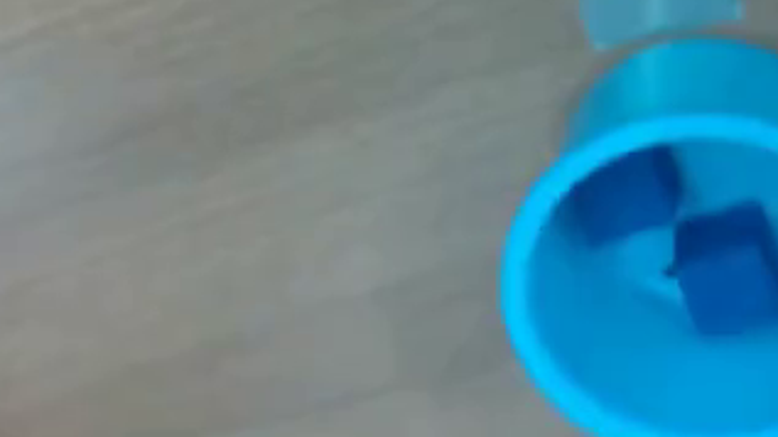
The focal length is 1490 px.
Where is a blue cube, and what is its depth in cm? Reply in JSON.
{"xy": [727, 268], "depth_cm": 40.5}
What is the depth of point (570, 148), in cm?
37.4
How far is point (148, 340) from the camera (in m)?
0.473
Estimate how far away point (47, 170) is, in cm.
45.2
